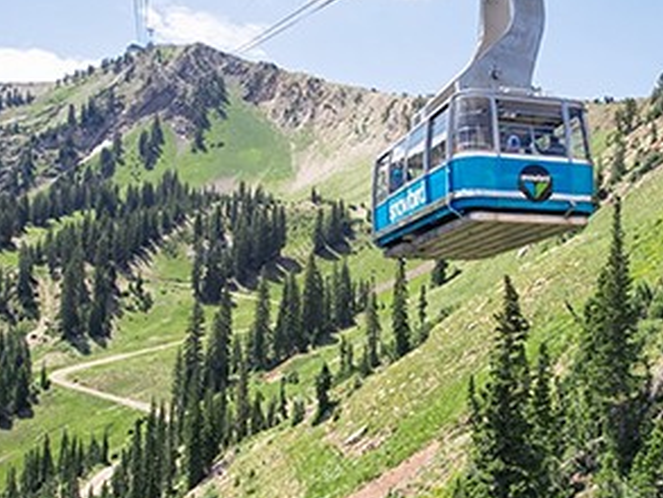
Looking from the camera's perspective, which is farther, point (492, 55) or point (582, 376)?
point (582, 376)

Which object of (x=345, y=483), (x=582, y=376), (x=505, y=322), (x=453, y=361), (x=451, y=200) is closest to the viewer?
(x=451, y=200)

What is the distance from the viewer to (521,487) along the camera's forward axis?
32921 millimetres

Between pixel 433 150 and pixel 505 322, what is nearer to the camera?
pixel 433 150

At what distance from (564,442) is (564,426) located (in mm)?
1334

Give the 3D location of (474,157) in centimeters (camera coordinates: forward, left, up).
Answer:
(1885, -345, 218)

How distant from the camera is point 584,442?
3846 cm

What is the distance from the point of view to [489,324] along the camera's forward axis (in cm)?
7399

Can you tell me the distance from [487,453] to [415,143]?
58.1 ft

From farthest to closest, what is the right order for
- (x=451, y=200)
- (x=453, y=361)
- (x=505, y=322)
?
(x=453, y=361) > (x=505, y=322) > (x=451, y=200)

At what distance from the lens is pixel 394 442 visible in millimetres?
60426

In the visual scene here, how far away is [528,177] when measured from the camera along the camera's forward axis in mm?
18893

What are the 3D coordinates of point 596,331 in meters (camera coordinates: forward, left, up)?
(39.29, -13.61, -4.23)

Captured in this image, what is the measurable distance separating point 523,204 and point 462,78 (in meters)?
3.90

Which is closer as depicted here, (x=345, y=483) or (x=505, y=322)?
(x=505, y=322)

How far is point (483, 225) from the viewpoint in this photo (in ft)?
62.0

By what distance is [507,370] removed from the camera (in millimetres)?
34799

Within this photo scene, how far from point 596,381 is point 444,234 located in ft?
70.7

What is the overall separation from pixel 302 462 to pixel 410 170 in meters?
56.4

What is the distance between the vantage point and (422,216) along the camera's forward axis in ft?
68.0

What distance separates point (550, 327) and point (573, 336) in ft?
20.2

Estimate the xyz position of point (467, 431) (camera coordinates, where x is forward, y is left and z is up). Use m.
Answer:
(51.36, -9.07, -12.10)

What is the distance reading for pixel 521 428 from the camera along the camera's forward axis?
34.3 meters
